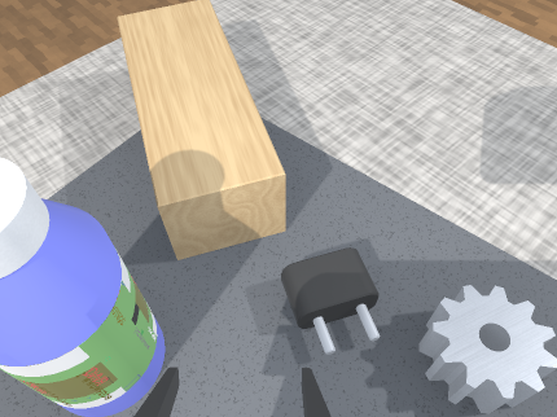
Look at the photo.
**What is the full left/right, up/down, forward/back move of the jaws toward the block in centimetres?**
left: 2.3, up: 6.3 and forward: 9.5

**How far does the hand need to go straight ahead to be even with the gear in centimetres? Number only.**
3.3

**Is the bottle to the gripper's left or to its right?**
left

**Where is the charger relative to my fingertips, in my own frame in centimetres?**
right: 3.3, up: 0.1 and forward: 5.9

